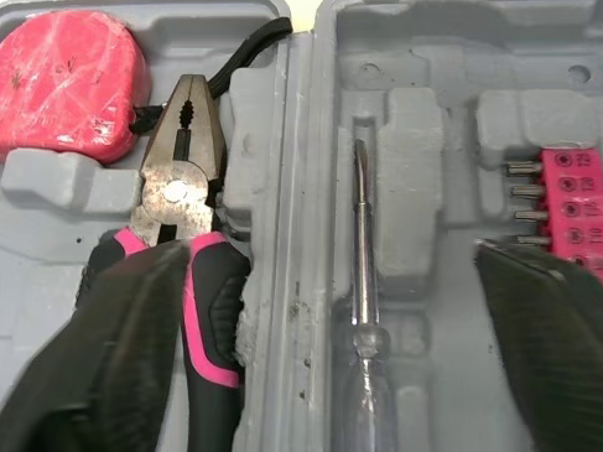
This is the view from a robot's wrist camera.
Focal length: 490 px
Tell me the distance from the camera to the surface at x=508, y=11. 160 mm
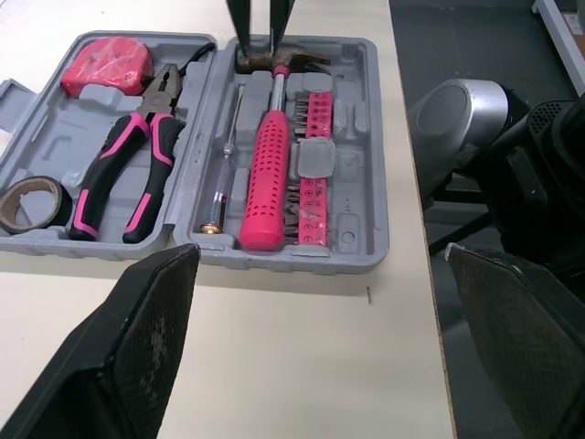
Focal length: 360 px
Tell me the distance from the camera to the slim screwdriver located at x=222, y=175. 226 mm
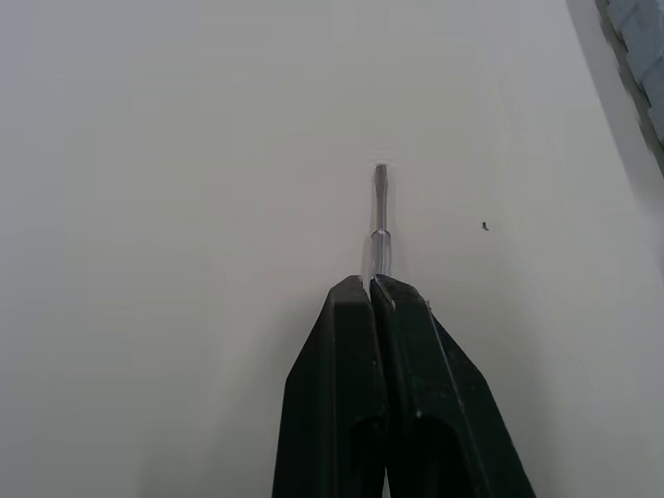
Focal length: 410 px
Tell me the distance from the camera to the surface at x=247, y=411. 97 mm
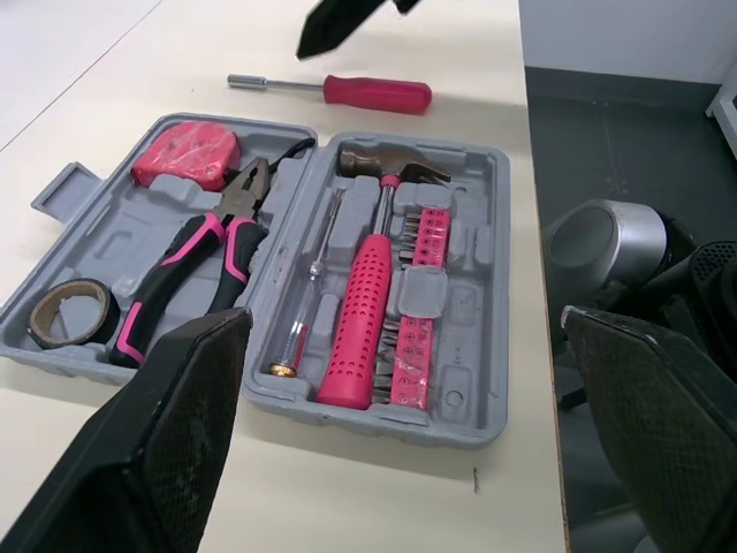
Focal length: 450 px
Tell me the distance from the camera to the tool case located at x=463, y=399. 210 mm
